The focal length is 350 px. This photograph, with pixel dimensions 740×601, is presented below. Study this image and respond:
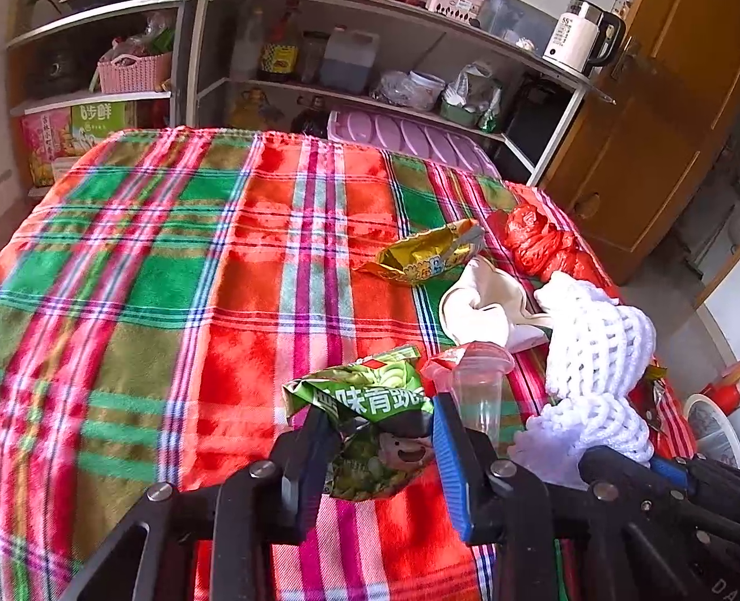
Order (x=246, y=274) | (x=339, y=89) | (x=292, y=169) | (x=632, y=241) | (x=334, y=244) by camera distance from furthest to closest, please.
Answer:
(x=632, y=241) > (x=339, y=89) > (x=292, y=169) > (x=334, y=244) > (x=246, y=274)

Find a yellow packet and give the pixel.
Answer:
(423, 255)

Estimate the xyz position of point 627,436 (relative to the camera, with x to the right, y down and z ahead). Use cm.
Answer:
(11.0, 5.7, 11.1)

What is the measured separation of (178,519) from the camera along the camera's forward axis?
0.201ft

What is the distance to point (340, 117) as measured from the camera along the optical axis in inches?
38.84

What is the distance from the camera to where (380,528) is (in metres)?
0.126

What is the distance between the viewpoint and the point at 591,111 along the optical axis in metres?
0.845

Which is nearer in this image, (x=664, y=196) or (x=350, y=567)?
(x=350, y=567)

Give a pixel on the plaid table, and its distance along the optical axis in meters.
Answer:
[162, 284], 0.184 meters

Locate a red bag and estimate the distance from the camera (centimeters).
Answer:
(542, 244), 26.0 centimeters

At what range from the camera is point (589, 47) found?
584mm

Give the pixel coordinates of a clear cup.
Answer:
(474,386)

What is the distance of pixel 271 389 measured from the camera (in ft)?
0.518

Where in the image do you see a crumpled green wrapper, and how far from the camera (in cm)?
[372,426], 11.1 cm

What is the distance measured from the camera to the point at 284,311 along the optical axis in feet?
0.631

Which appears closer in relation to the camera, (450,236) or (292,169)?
(450,236)

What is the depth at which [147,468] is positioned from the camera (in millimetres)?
115

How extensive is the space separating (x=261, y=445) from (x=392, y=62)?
4.215 feet

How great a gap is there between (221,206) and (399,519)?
237mm

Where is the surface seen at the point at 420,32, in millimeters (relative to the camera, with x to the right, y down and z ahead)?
(166, -953, 957)

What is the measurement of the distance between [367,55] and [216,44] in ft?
1.517

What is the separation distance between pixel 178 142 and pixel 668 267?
3136 millimetres
